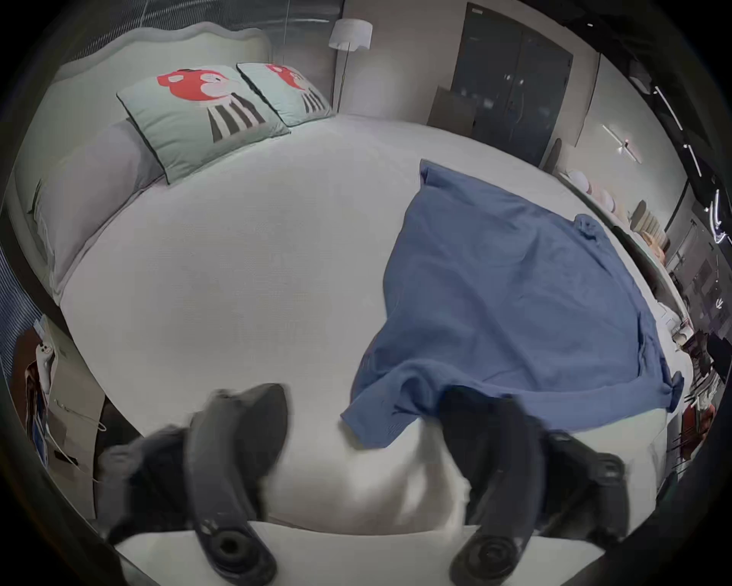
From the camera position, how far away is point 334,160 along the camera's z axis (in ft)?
1.161

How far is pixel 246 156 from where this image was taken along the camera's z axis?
1.197 feet

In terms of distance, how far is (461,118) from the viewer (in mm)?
1328

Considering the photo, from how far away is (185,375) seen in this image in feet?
0.352

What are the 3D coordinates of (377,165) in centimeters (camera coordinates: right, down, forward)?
(2.0, -23.1, 35.1)

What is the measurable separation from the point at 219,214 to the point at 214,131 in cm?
30.7

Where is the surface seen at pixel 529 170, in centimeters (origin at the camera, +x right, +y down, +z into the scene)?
(79.6, -59.6, 74.8)

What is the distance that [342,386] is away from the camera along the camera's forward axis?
125mm

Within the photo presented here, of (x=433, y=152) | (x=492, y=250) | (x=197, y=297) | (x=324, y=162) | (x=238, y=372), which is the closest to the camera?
(x=238, y=372)

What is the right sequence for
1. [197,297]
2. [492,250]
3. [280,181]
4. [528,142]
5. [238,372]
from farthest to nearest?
[528,142] > [280,181] > [492,250] > [197,297] > [238,372]

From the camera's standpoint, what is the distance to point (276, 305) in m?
0.151

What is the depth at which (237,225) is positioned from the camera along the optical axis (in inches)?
8.09

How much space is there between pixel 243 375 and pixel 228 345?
2.5 centimetres

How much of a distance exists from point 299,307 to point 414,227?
14.9cm

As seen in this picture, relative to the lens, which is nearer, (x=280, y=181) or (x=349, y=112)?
(x=280, y=181)

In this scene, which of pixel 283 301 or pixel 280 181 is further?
pixel 280 181

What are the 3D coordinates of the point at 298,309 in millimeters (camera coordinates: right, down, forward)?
(-49, 12, 151)

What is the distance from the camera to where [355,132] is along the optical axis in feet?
1.877

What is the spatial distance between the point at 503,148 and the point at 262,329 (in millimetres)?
3256

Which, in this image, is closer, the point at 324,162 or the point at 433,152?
the point at 324,162

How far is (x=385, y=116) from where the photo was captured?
2.030 m

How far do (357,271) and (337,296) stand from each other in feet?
0.101

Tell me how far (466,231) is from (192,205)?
0.375 meters
